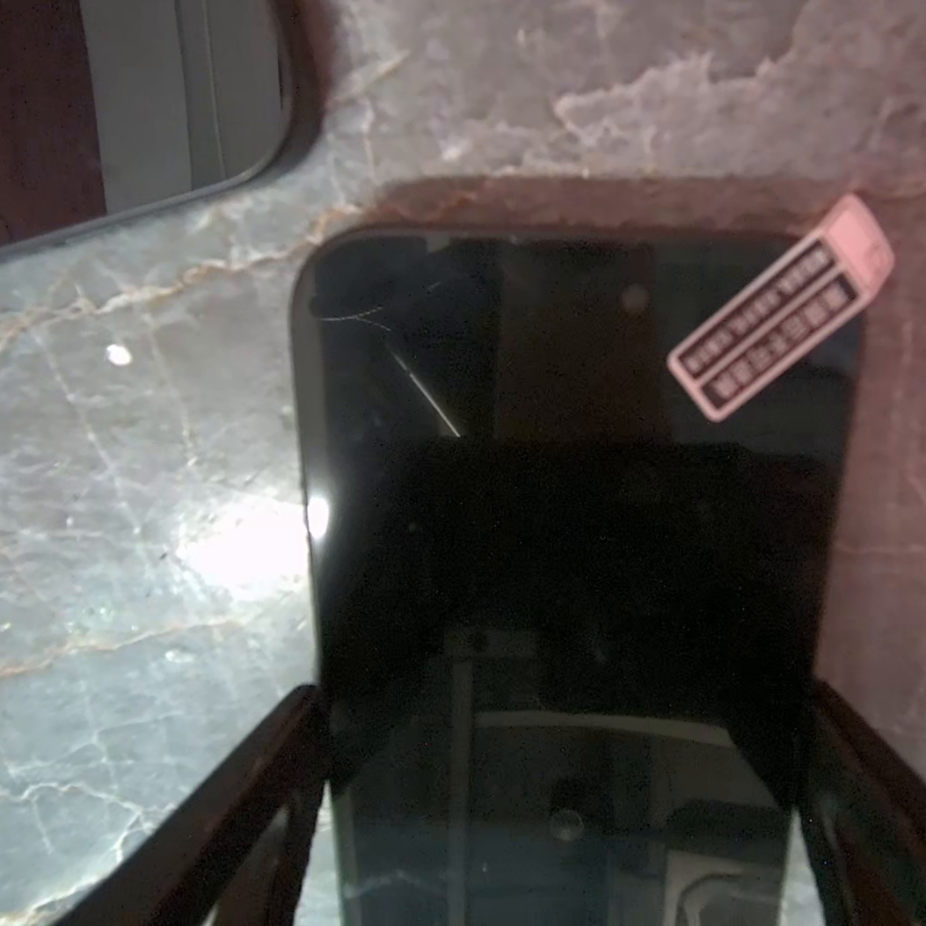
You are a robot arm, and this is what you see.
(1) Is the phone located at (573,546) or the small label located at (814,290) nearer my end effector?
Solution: the phone
